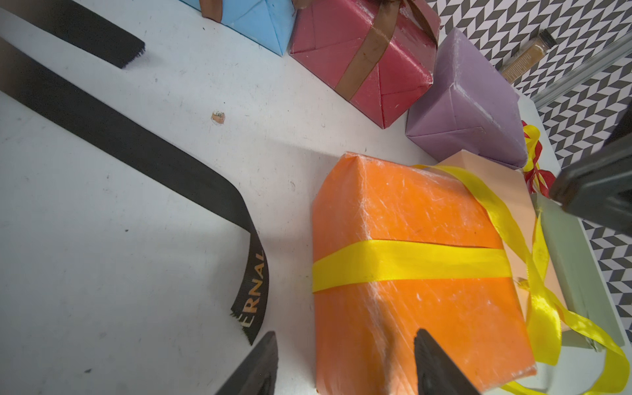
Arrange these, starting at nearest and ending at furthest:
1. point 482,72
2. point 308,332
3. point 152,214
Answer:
point 152,214 → point 308,332 → point 482,72

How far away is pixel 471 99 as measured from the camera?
0.24 metres

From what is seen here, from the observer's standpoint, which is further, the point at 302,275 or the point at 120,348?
the point at 302,275

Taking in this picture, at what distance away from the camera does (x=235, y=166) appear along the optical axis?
0.578 ft

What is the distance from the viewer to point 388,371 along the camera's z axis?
0.10 metres

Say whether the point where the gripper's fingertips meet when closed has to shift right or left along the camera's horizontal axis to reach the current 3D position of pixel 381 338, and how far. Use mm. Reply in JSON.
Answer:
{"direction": "right", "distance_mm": 24}

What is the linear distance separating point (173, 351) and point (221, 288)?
0.122 ft

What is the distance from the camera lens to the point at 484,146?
267 millimetres

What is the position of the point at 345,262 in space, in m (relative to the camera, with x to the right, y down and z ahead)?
(0.009, 0.030, 0.128)

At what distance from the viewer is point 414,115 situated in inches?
11.20

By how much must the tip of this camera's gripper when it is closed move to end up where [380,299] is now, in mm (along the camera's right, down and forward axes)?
(25, -7, 14)

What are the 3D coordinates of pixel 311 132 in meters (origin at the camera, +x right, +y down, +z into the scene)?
(-0.018, -0.070, 0.225)

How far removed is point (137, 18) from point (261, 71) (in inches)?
3.83

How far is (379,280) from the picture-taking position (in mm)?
113

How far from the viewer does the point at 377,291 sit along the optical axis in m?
0.11

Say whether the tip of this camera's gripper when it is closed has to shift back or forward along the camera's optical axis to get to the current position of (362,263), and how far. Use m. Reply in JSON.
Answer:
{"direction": "forward", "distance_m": 0.022}

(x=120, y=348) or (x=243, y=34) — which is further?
(x=243, y=34)

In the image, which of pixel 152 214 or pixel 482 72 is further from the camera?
pixel 482 72

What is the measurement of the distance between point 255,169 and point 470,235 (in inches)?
6.63

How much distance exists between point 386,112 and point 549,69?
0.70m

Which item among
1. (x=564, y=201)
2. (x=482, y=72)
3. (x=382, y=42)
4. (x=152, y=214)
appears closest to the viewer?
(x=564, y=201)

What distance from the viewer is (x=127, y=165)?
0.14 m

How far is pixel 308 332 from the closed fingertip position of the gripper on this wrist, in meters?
0.08

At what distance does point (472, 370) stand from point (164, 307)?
177 mm

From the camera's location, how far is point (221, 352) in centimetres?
13.5

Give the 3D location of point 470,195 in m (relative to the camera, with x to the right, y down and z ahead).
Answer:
(0.108, -0.009, 0.170)

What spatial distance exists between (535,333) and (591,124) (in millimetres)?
776
